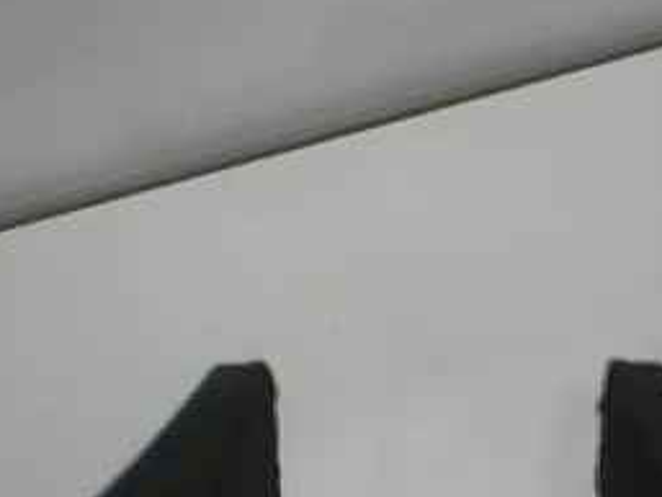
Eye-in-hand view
[request] The spot at pixel 567,29 or the spot at pixel 632,408: which one is farther away from the camera?
[A] the spot at pixel 567,29
[B] the spot at pixel 632,408
[reply] A
[request] How far into the scene is the spot at pixel 83,186, counting from the camera?
[A] 0.655 m
[B] 1.304 m
[C] 2.596 m
[D] 0.329 m
[reply] D
[request] Give the depth of the spot at pixel 88,155 relative to the camera.
[A] 0.318 m
[B] 0.651 m
[C] 2.729 m
[D] 1.332 m
[reply] A
[request] Distance of the spot at pixel 477,112 from the lens?
[A] 0.329 m
[B] 0.102 m
[C] 0.590 m
[D] 0.184 m
[reply] A
[request] the depth at the spot at pixel 449,45?
[A] 2.508 m
[B] 1.273 m
[C] 0.646 m
[D] 0.328 m
[reply] D
[request] What is the depth value of the spot at pixel 287,300?
[A] 0.305 m
[B] 0.165 m
[reply] A
